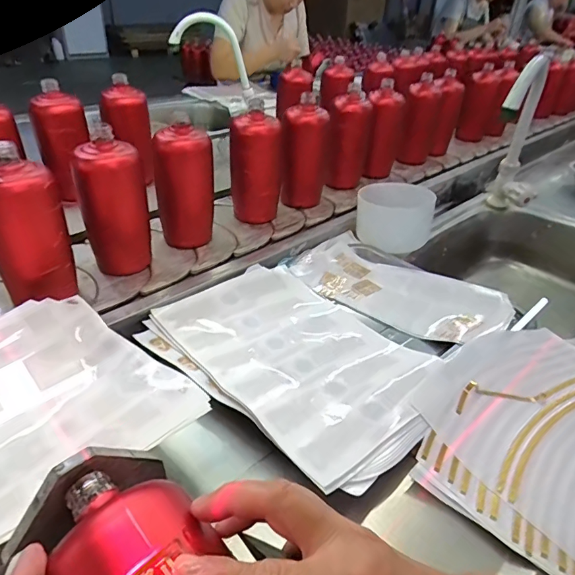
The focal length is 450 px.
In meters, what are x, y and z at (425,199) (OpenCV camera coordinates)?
(0.218, -0.139, 0.711)

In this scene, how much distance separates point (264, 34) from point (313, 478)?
6.170 ft

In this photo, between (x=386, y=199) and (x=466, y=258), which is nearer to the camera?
(x=386, y=199)

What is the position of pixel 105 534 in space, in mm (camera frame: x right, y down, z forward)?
(-93, 126, 230)

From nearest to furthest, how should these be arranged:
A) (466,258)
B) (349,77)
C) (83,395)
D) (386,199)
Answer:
1. (83,395)
2. (386,199)
3. (466,258)
4. (349,77)

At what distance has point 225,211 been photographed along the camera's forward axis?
0.795 metres

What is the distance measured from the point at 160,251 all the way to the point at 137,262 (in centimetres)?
5.4

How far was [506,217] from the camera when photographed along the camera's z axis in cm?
97.7

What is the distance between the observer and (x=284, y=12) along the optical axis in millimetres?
1746

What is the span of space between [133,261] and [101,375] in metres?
0.253

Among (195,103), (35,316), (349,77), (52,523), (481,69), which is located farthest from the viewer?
(195,103)

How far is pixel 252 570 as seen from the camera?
0.663 feet

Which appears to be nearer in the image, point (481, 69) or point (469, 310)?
point (469, 310)

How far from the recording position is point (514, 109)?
70.7 cm

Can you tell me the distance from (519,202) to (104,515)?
3.151 feet

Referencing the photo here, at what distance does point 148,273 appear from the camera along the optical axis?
2.077 feet

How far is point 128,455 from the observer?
11.34 inches

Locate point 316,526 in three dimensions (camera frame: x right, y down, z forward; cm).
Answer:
(1.4, 11.6, 21.9)

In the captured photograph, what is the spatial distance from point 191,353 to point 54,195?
228mm

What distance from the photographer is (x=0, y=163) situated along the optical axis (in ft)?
1.544

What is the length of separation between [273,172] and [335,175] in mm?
240

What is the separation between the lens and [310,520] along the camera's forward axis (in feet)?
0.723
